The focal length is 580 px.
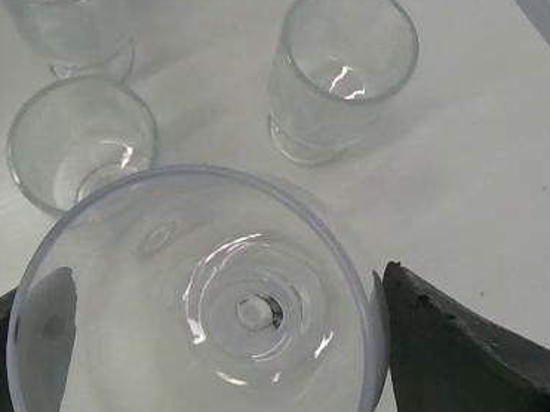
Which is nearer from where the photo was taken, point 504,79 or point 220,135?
point 220,135

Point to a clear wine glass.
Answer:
(202, 353)

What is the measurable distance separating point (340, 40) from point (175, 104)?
0.385 ft

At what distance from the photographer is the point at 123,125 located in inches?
11.32

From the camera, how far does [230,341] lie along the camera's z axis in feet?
0.465

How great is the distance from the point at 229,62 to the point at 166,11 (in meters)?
0.058

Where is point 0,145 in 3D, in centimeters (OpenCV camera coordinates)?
(-17.5, -3.8, 36.1)

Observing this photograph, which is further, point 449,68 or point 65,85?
point 449,68

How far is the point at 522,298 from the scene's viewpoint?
0.381m

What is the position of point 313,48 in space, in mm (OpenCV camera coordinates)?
(22, -92, 340)

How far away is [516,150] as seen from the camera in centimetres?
40.6

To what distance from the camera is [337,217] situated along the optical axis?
378mm

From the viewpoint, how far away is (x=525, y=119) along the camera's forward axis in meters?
0.412

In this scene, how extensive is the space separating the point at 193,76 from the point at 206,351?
280mm

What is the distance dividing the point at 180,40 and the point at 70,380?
31.3cm

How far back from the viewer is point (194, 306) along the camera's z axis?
14.4 cm

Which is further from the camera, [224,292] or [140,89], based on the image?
[140,89]

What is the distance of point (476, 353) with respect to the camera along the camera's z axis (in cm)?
9.2
